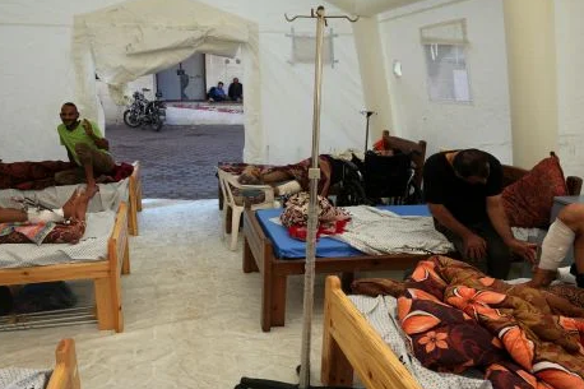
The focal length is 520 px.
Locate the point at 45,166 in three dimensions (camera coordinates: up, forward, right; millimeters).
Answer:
(262, 4730, -2327)

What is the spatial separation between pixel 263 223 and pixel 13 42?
3523 mm

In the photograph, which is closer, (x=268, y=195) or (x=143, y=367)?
(x=143, y=367)

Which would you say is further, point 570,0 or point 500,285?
point 570,0

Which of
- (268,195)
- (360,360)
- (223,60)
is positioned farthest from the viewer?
(223,60)

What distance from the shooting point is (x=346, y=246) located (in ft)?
10.5

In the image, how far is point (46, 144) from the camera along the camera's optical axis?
17.6ft

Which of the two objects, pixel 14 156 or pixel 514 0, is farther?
pixel 14 156

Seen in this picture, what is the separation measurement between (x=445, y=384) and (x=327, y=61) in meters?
4.76

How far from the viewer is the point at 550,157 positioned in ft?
11.7

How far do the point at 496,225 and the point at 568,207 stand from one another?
0.74m

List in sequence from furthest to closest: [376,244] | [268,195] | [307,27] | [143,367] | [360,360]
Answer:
1. [307,27]
2. [268,195]
3. [376,244]
4. [143,367]
5. [360,360]

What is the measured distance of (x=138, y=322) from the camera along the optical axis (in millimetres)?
3062

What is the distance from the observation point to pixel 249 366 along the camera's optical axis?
262 centimetres

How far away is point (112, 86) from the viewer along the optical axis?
18.6 ft

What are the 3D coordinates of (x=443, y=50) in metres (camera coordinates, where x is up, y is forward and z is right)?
(1.30, 4.85, 1.36)

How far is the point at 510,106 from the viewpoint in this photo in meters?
3.79

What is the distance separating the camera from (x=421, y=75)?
17.3 ft

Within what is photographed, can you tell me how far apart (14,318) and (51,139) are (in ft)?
9.36

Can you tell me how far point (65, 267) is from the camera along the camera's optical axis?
2.80m

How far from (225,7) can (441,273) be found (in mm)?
4352

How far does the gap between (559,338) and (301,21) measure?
15.7 ft

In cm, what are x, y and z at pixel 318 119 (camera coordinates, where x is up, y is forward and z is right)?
(28, 198, 9)
